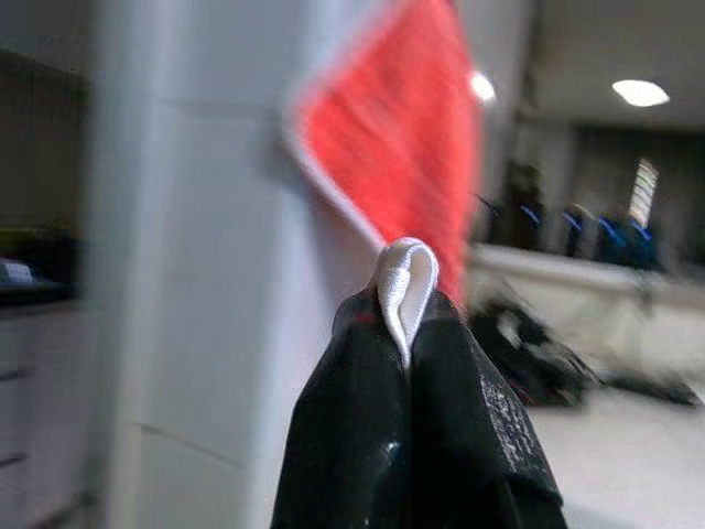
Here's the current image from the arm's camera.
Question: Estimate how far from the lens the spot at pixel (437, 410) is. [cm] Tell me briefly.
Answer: Somewhere near 6.2 centimeters.

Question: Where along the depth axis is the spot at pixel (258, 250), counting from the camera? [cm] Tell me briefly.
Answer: Approximately 32.1 centimeters.

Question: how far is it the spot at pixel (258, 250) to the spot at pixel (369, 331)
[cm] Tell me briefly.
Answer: ~26.2 centimeters

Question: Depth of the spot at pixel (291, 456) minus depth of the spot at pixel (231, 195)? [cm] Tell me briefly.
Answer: Roughly -26.4 centimeters.

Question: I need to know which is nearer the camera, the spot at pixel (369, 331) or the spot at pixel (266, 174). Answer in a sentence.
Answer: The nearer one is the spot at pixel (369, 331).

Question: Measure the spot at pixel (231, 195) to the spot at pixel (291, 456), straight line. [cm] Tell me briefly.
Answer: About 28.7 centimeters, straight-line.

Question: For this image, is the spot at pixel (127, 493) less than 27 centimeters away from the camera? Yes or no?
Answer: No

